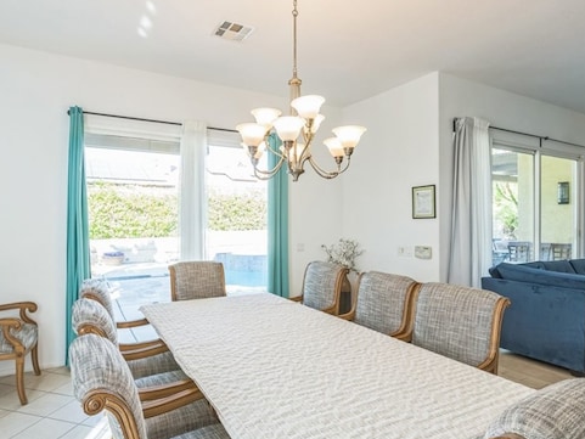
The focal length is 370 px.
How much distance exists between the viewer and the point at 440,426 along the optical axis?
1.19 m

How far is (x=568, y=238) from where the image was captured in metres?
5.71

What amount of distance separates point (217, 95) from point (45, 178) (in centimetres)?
194

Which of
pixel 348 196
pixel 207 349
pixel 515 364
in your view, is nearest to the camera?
pixel 207 349

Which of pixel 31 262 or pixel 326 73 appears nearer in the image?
pixel 31 262

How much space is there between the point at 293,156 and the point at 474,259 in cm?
285

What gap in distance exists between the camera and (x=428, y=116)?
400 centimetres

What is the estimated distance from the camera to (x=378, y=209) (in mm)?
4536

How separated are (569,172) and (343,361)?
5755 millimetres

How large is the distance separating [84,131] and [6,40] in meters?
0.91

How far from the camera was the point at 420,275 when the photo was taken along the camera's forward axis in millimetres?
4077

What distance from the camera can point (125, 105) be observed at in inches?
139

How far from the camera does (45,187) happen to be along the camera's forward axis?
3162 millimetres

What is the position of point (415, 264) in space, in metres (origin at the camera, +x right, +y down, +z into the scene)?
(1.32, 0.49, 4.13)

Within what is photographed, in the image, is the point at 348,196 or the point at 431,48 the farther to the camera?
the point at 348,196

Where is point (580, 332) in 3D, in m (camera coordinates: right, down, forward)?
(2.47, 0.97, 3.38)

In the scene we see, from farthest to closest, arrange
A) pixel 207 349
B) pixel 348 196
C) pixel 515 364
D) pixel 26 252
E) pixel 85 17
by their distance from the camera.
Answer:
pixel 348 196
pixel 515 364
pixel 26 252
pixel 85 17
pixel 207 349

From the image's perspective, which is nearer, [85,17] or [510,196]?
[85,17]

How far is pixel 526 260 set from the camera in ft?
16.7

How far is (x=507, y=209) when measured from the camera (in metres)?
4.98

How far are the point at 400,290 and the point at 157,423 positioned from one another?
5.35 ft

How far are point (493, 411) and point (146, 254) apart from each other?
3264 millimetres

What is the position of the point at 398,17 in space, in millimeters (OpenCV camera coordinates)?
(773, -1499, 2802)
